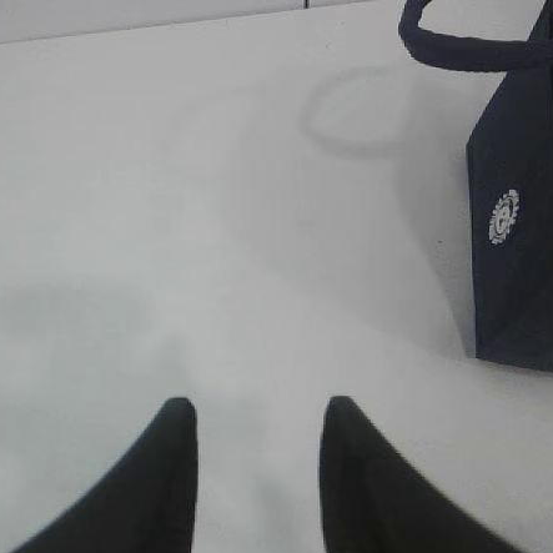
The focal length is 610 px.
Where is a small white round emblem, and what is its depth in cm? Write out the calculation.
Location: (504, 212)
Endpoints: (494, 244), (512, 189)
Span in the image = sqrt((512 - 494)^2 + (244 - 189)^2) = 58 px
Physical span ≈ 3.4 cm
Distance = focal length * physical span / span in the image = 610 * 3.4 / 58 = 35.8 cm
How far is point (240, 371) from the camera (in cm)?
40.1
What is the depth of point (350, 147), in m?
0.52
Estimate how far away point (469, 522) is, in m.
0.08
